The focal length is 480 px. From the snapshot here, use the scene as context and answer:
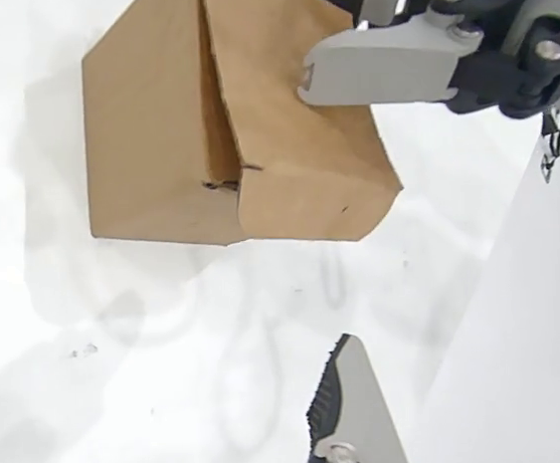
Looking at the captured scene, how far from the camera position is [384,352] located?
361mm

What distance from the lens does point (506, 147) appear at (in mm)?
568

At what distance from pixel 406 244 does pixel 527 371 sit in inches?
99.77

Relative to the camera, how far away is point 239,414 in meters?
0.250

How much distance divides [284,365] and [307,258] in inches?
2.73

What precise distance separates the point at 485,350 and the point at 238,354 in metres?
2.256

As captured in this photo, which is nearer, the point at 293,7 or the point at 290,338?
the point at 293,7

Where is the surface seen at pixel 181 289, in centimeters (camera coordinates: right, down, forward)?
(-4.7, 2.7, 23.6)

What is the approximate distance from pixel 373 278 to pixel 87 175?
0.224 metres

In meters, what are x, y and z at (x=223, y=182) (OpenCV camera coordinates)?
(-0.018, -0.015, 0.158)

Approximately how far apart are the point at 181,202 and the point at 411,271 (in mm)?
269

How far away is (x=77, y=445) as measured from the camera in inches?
7.03

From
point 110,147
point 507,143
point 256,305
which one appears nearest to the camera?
point 110,147

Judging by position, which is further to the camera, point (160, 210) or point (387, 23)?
point (387, 23)

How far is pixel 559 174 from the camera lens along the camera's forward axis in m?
3.134

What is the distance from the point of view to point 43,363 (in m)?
0.175

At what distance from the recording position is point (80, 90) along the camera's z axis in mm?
214

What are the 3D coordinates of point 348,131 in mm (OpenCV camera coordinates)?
(22, -33, 188)

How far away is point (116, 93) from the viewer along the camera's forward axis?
7.63 inches

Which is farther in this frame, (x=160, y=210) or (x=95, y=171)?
(x=95, y=171)

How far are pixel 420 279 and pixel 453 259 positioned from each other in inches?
2.29

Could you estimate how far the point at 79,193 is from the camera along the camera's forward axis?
204 mm

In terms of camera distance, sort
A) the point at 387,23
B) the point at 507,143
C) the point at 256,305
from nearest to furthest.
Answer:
1. the point at 387,23
2. the point at 256,305
3. the point at 507,143
